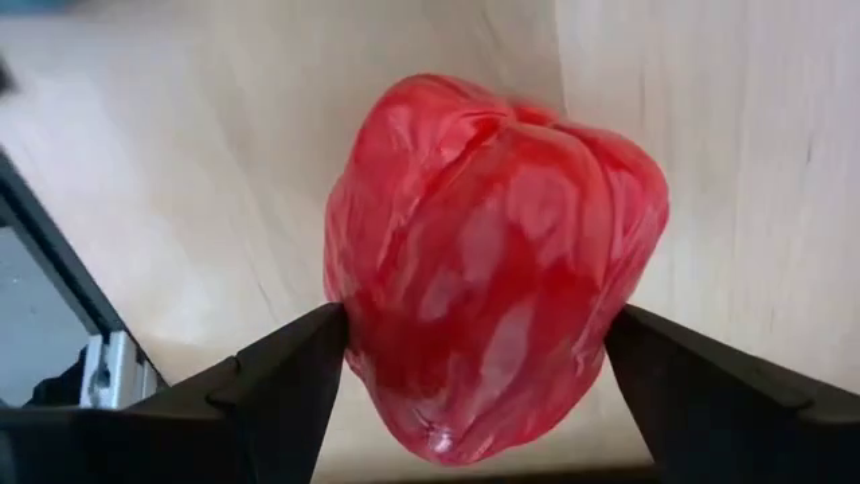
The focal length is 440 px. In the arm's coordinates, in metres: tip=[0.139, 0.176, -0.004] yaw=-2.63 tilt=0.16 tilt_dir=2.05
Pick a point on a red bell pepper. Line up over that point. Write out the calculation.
Red bell pepper: pixel (497, 230)
Spot straight below the gripper: (475, 319)
Error right in the picture ~ 0.001 m
Error up in the picture ~ 0.034 m
Picture right, in the arm's axes = (cos(yaw), sin(yaw)) = (cos(-2.63), sin(-2.63)) = (-0.872, -0.490)
Picture up, in the arm's axes = (-sin(yaw), cos(yaw)) = (0.490, -0.872)
Move = error right * picture right + error up * picture up = 0.001 * (-0.872, -0.490) + 0.034 * (0.490, -0.872) = (0.016, -0.030) m
Goal = tip + move = (0.139, 0.176) + (0.016, -0.030) = (0.155, 0.146) m
Length of the move = sqrt(0.016**2 + (-0.030)**2) = 0.034 m
Already lined up (within 0.02 m)? 0.034 >= 0.02, so no
